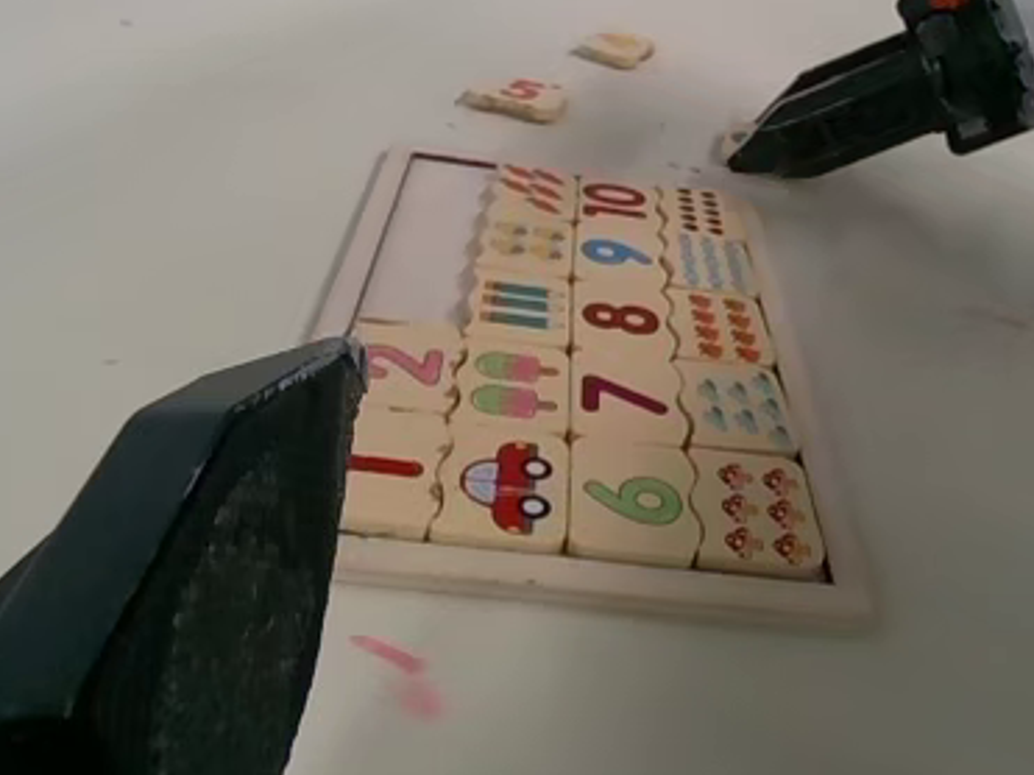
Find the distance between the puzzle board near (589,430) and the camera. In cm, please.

25.7 centimetres from the camera.

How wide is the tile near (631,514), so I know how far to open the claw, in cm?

Something like 2.7 centimetres.

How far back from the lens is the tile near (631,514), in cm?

Around 23.5 centimetres.

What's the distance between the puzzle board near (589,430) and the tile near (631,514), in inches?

Somewhere around 1.1 inches.

